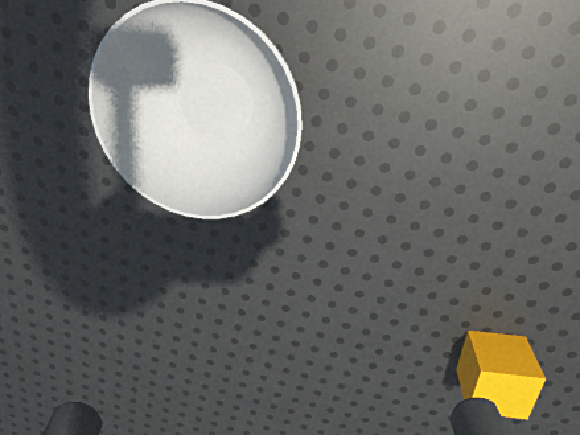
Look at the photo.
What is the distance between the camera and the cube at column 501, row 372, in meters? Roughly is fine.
0.43

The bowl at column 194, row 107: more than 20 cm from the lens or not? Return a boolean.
true

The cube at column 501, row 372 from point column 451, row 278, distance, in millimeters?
102

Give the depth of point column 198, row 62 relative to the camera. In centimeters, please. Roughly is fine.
39

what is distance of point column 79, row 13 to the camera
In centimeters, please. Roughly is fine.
38

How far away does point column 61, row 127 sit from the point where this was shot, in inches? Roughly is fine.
17

